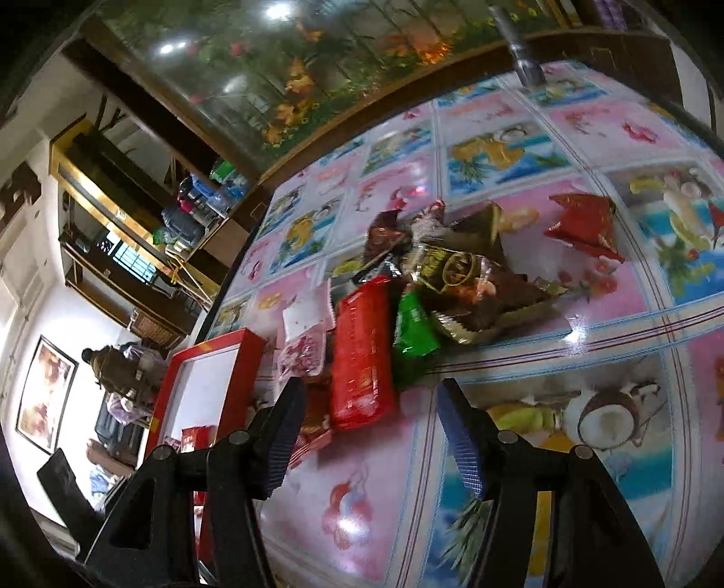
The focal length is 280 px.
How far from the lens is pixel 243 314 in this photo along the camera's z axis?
0.385 metres

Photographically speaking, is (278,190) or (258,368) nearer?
(258,368)

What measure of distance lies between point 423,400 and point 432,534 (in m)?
0.079

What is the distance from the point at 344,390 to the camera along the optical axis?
0.524ft

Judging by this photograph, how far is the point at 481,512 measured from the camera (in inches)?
3.98

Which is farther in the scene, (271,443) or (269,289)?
(269,289)

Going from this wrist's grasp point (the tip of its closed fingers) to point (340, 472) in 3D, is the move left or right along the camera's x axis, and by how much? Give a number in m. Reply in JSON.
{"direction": "left", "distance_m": 0.020}

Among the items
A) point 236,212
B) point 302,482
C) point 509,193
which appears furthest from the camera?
point 236,212

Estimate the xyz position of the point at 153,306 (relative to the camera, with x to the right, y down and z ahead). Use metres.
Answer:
(-2.697, -0.056, 2.703)

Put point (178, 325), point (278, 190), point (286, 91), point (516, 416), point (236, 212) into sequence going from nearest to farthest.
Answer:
point (516, 416) < point (278, 190) < point (286, 91) < point (236, 212) < point (178, 325)

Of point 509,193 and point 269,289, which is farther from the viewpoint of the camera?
point 269,289

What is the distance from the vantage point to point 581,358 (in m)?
0.111

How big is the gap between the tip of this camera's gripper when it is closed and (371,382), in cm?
2.2

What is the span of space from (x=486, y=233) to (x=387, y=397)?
10.8 centimetres

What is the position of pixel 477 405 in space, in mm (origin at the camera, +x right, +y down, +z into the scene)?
(58, 51, 136)

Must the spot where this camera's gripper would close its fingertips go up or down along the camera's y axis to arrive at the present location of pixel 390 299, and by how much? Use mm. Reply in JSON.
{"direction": "up", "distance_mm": 44}

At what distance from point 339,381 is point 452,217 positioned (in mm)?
164

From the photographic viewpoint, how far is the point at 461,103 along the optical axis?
1.182 ft

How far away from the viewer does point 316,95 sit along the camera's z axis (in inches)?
39.06

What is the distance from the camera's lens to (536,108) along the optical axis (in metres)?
0.240

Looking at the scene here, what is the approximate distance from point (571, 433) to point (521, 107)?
1.272ft

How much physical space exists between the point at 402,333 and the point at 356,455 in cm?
8.4

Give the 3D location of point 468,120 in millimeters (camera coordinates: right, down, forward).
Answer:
(141, -272, 312)

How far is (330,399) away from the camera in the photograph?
0.170m

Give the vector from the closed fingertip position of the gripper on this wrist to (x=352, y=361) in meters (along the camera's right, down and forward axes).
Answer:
(-0.012, -0.006, 0.038)

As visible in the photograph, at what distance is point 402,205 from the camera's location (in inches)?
11.02

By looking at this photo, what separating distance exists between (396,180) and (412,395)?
0.266 meters
